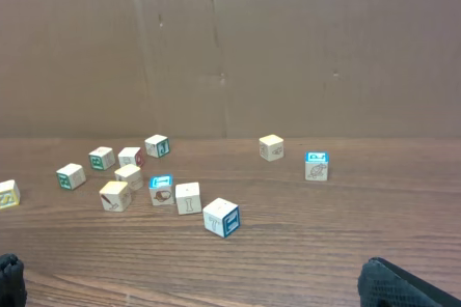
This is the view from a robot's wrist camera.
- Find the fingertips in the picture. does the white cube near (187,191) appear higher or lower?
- The white cube near (187,191) is higher in the picture.
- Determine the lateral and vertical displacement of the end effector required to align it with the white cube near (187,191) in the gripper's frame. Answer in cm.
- To line the gripper up with the white cube near (187,191) in its own frame, it should move 1.8 cm to the left and 15.9 cm down.
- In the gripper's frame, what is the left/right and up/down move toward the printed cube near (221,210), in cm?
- It's 2.4 cm to the right and 15.4 cm down.
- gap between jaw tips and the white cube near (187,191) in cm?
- Distance is 34.3 cm.
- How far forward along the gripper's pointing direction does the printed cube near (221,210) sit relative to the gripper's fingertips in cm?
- Approximately 25.5 cm.
